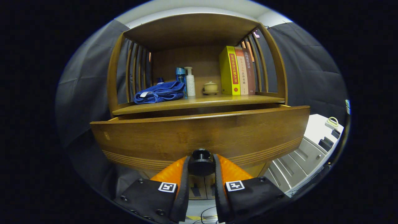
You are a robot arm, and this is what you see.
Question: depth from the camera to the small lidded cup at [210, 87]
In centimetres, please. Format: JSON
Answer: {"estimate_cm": 57.2}

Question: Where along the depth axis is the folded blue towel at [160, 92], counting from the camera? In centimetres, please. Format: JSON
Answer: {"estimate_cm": 36.5}

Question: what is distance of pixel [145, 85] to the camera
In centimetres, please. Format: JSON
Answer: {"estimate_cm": 52.0}

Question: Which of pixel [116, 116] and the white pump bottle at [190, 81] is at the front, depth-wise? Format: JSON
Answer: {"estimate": "pixel [116, 116]"}

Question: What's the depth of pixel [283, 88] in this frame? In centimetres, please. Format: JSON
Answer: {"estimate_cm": 25.7}

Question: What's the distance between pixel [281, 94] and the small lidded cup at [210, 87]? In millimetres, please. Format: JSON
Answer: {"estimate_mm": 391}

